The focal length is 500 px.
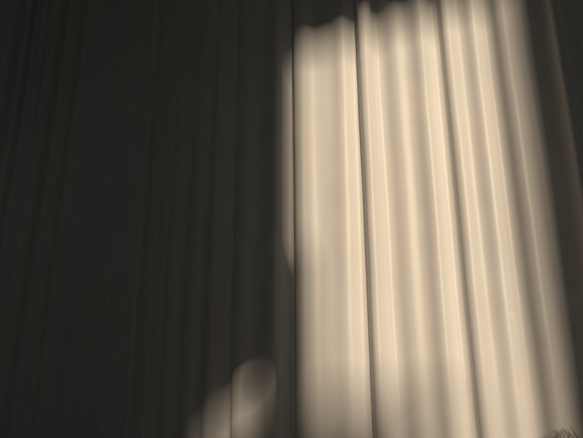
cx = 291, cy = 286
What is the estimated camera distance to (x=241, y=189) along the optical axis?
4224 millimetres

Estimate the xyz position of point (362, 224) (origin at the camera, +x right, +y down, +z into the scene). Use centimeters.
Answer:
(55, -48, 382)

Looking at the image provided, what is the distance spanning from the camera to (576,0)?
3511 mm

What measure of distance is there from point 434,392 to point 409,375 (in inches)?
7.8

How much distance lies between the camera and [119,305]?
454 centimetres

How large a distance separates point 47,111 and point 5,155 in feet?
2.27

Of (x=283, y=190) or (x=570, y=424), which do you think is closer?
(x=570, y=424)

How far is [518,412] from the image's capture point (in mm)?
3077

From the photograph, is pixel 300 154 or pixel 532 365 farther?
pixel 300 154

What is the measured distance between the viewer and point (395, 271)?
3.64 m

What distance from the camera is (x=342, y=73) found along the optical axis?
4120mm

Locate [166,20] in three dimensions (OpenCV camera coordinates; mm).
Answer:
(-1289, -2739, 5162)

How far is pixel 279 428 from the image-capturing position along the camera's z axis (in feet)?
12.1

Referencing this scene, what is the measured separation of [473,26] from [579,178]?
1463 millimetres

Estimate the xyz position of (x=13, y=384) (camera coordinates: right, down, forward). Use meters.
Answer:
(-2.70, 0.95, 4.87)

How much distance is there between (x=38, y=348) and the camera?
4768 mm

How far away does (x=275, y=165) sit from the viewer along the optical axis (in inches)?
164

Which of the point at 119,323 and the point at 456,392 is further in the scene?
the point at 119,323

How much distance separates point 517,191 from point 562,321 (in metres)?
0.90

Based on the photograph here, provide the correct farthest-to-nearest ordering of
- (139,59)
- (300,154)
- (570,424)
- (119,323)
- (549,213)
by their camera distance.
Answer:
(139,59) → (119,323) → (300,154) → (549,213) → (570,424)

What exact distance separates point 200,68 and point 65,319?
2.71m

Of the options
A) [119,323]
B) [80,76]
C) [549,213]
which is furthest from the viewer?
[80,76]

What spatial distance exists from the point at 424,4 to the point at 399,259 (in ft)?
6.89
